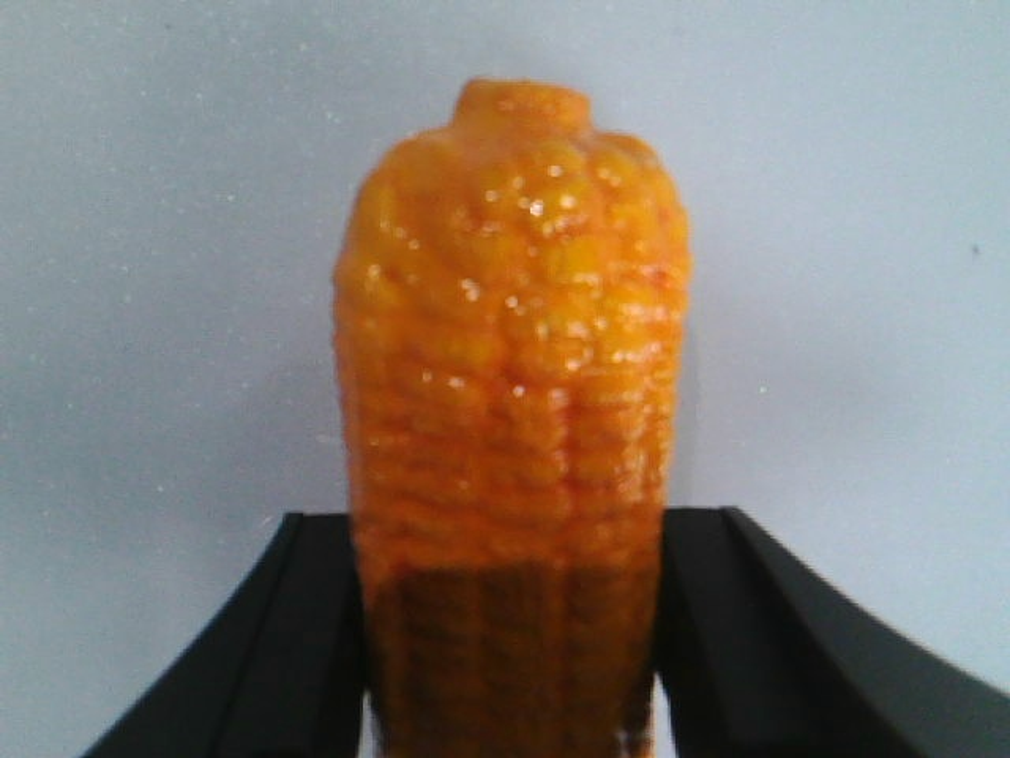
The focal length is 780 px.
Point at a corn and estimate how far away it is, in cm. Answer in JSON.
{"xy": [510, 277], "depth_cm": 8.1}
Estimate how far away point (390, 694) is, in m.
0.10
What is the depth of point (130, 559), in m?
0.13
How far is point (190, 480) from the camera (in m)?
0.13
